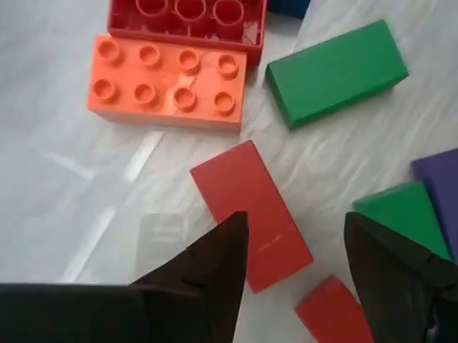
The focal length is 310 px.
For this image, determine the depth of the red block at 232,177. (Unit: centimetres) 12.6 centimetres
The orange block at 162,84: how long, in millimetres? 62 millimetres
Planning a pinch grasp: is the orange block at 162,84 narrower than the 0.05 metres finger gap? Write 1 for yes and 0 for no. 1
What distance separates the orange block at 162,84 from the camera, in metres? 0.128 metres
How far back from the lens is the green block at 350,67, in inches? 5.6 inches
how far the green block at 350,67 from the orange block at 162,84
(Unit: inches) 3.3 inches
